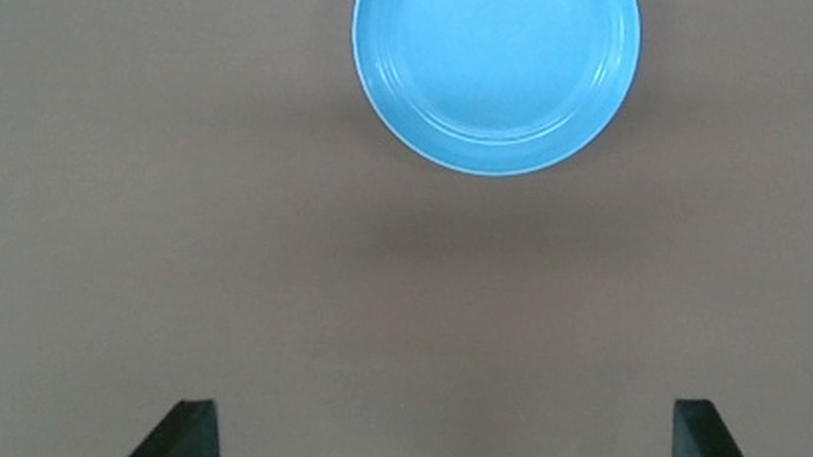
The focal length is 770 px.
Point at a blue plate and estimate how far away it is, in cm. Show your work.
Position in the image: (497, 22)
Edges: (354, 32), (639, 32)
Size in the image = 639 - 354 = 285 px
Actual size ~ 19.6 cm
Distance from the camera = focal length * actual size / size in the image = 770 * 19.6 / 285 = 53.0 cm
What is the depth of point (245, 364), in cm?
61.7
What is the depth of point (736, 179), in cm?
58.3
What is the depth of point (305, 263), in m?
0.60
